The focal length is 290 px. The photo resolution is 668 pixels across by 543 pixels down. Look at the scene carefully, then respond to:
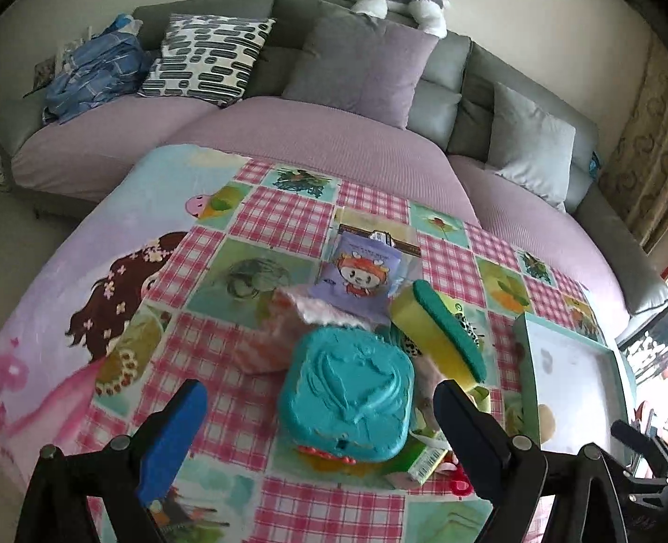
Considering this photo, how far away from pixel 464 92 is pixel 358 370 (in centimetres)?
118.1

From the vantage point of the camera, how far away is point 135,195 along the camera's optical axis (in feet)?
1.157

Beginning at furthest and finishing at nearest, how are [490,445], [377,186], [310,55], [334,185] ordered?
[310,55], [377,186], [334,185], [490,445]

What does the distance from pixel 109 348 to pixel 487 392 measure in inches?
15.04

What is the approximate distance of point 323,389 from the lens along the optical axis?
0.157m

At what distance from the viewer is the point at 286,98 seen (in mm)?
824

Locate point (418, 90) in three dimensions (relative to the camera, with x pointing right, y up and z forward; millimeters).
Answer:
(313, 668, 876)

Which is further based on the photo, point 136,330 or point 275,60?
point 275,60

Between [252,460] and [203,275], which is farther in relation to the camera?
[203,275]

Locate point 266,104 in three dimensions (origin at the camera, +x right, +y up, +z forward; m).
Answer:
(-0.199, 0.527, 0.772)

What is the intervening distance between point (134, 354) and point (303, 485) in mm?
191

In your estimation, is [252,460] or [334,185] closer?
[252,460]

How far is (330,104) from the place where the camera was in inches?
32.16

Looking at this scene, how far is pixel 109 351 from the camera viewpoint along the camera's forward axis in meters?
0.205

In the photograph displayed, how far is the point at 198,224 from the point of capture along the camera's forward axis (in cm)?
34.3

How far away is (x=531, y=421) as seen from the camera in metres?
0.242

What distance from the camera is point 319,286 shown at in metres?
0.215

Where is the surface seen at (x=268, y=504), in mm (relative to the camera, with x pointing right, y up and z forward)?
(-49, -176, 163)

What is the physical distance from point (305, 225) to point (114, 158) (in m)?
0.572

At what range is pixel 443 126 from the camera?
0.929 meters

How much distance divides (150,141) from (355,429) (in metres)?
0.744

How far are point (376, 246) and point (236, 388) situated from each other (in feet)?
0.610

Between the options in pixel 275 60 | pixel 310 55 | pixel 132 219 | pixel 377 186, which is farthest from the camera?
pixel 275 60
